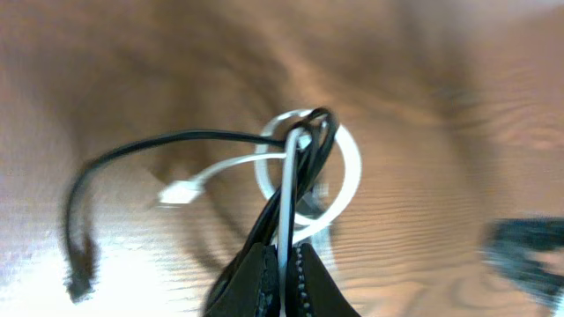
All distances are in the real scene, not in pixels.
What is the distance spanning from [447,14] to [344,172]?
0.233m

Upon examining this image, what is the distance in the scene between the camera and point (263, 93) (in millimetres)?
211

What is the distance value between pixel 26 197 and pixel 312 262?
0.155 m

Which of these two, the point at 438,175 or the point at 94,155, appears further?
the point at 438,175

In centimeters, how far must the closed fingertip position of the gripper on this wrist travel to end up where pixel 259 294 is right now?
3.1

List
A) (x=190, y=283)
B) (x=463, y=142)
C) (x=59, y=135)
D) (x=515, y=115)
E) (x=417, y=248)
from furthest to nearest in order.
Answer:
(x=515, y=115)
(x=463, y=142)
(x=417, y=248)
(x=190, y=283)
(x=59, y=135)

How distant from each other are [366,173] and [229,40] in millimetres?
164

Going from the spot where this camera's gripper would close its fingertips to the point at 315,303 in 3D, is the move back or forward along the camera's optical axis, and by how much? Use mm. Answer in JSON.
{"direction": "back", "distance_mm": 37}

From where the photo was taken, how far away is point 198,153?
18.8 cm

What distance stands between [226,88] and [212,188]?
6.9 cm

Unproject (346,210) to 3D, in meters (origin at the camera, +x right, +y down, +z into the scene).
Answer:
(0.056, 0.046, 0.256)

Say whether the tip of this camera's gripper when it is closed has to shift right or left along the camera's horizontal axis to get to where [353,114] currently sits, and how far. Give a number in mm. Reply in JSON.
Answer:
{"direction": "right", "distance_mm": 64}

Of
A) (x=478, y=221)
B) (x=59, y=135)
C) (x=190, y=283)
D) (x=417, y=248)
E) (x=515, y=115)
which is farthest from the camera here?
(x=515, y=115)

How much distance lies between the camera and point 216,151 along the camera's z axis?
19.5cm

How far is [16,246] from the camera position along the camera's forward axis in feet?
0.472

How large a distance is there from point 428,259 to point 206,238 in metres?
0.257

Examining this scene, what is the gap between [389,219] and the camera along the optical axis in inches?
11.22

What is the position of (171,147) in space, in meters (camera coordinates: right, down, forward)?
(-0.071, -0.007, 0.180)

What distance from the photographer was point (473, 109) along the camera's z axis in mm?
359

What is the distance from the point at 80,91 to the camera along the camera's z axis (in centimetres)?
15.5

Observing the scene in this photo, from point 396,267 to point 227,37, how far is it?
10.49 inches

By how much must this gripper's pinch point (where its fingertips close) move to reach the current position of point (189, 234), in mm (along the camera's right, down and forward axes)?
(-61, 16, 92)

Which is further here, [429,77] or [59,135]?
[429,77]

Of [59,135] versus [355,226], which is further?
[355,226]

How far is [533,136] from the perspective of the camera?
453mm

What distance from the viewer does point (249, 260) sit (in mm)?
78

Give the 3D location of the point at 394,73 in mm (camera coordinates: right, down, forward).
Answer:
(109, -84, 282)
